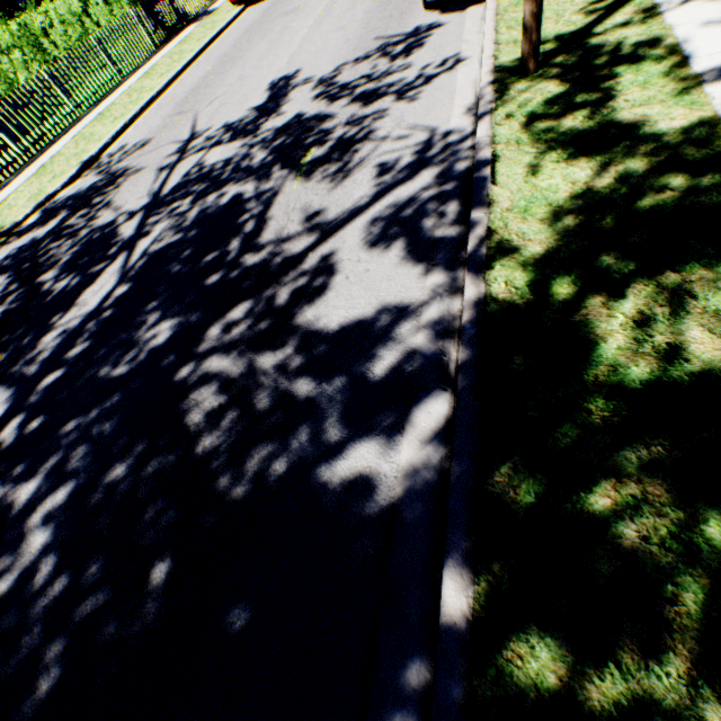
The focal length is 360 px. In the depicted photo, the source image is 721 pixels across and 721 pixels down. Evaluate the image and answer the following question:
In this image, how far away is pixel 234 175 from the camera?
5.81 meters

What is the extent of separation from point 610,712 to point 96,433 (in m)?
4.21

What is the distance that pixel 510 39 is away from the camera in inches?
209

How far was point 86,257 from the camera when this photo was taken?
18.9 feet

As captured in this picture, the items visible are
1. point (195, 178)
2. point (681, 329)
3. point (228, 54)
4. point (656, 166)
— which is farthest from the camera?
point (228, 54)

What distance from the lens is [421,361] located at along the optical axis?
2.89m

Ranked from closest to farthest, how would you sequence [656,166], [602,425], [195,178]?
[602,425]
[656,166]
[195,178]

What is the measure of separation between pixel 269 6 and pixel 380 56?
954 cm

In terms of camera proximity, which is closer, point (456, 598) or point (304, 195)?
point (456, 598)

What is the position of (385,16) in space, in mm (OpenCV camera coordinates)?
(565, -7675, 8039)

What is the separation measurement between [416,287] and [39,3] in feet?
125

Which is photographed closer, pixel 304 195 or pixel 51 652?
pixel 51 652

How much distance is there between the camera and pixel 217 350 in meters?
3.65

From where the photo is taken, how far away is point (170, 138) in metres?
7.86

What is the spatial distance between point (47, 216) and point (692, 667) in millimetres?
10589

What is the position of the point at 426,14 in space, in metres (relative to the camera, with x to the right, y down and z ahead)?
(1.34, -7.06, 7.35)

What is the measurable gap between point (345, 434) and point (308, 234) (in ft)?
8.65

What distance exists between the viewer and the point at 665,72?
149 inches

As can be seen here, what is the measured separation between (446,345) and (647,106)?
10.8ft

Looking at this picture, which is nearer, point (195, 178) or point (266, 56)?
point (195, 178)

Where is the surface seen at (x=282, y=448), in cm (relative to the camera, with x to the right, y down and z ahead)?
(-61, 69, 282)

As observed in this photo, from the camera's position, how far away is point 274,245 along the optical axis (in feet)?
14.4

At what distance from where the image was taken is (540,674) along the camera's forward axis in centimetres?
165
